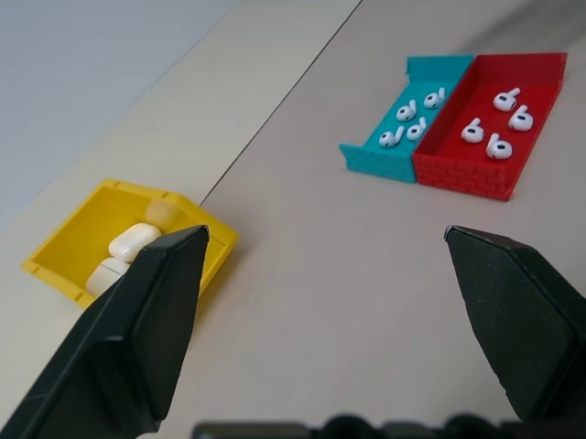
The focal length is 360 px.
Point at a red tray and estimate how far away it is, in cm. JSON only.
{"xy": [452, 164], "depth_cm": 26.8}
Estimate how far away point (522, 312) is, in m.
0.071
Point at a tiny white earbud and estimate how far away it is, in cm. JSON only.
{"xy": [505, 101], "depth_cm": 31.5}
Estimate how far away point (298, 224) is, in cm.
32.9
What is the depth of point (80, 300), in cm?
29.5
